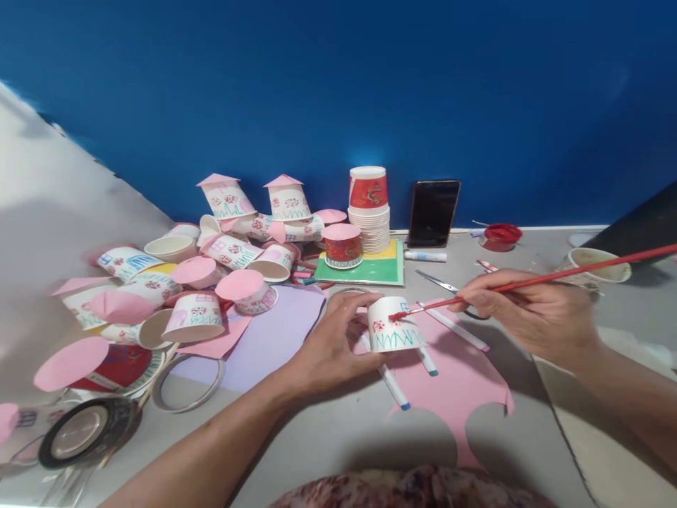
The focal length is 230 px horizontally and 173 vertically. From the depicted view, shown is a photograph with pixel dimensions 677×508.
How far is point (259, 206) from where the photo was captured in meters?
0.425

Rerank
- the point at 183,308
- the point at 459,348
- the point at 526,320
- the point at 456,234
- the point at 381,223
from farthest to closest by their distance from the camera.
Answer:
1. the point at 456,234
2. the point at 381,223
3. the point at 183,308
4. the point at 459,348
5. the point at 526,320

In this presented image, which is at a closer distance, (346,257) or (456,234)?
(346,257)

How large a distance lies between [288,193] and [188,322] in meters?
0.274

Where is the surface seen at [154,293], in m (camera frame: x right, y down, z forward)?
(-0.246, 0.072, 0.322)

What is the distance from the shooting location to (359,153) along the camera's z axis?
0.408 metres

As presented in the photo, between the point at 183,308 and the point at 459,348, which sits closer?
the point at 459,348

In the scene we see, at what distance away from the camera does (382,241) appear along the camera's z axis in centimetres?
41.7

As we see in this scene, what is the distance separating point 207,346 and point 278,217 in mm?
272

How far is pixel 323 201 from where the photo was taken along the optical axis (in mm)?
433

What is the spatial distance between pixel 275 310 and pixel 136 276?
209mm

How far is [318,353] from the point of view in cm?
22.4

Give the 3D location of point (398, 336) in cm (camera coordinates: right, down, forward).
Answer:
(6.4, 11.7, 23.3)

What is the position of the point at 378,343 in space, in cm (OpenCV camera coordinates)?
(4.3, 12.8, 23.8)

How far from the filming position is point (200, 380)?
297 millimetres

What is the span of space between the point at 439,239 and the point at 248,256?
37.8 cm

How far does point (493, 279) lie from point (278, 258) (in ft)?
0.983

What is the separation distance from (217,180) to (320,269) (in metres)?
0.247

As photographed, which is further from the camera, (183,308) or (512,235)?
(512,235)

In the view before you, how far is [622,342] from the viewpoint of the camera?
260 millimetres

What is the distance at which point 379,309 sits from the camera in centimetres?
26.7

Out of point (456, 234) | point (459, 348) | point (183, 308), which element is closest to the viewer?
point (459, 348)

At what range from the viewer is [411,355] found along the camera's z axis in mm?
291
